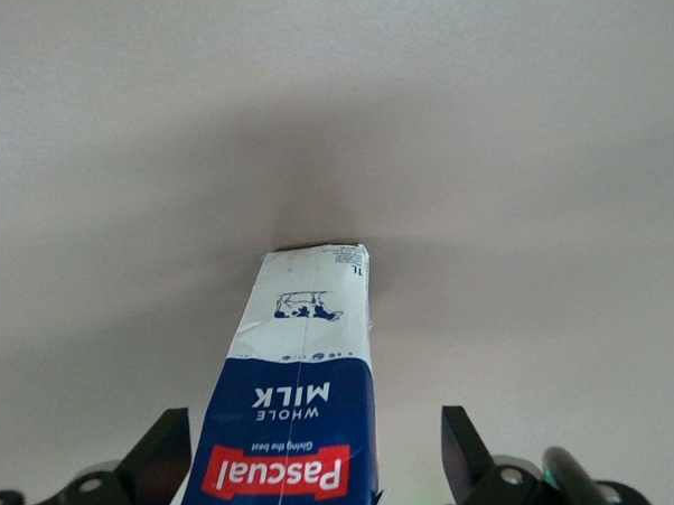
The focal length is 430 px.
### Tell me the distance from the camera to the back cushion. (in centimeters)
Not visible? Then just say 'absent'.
absent

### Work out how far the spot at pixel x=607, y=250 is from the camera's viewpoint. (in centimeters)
roughly 30.9 centimetres

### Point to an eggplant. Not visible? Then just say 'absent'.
absent

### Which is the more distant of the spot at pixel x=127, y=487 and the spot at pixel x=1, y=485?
the spot at pixel x=1, y=485

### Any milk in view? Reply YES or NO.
YES

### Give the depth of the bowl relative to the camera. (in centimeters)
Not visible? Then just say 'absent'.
absent

